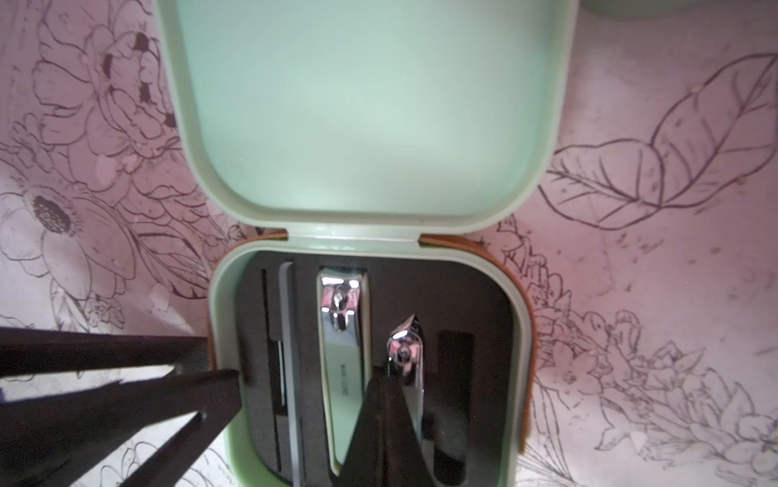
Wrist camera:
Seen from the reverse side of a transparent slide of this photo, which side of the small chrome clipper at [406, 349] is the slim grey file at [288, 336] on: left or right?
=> right
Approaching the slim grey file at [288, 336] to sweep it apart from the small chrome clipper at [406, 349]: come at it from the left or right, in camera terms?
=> right
